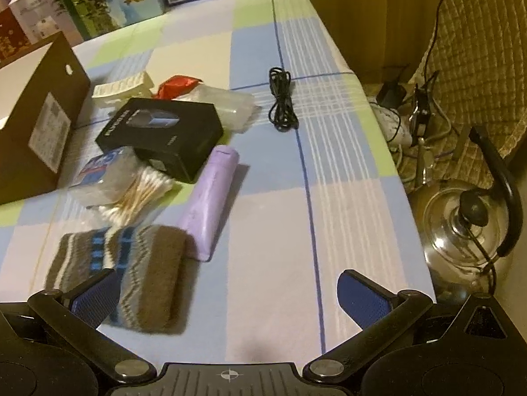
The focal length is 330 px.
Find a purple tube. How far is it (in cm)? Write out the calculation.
Position in the image: (198, 220)
Endpoints: (189, 257), (221, 145)
Span in pixels = sqrt((221 - 189)^2 + (257 - 145)^2) = 116 px
Real span: about 11.1 cm
Distance from the camera = focal length * real span / span in pixels = 330 * 11.1 / 116 = 31.6 cm
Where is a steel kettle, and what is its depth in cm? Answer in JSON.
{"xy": [468, 226], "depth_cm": 36.2}
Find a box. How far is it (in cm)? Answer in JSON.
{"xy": [174, 136], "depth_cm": 33.6}
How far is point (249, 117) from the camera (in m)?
0.393
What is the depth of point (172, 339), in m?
0.257
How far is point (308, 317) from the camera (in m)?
0.243
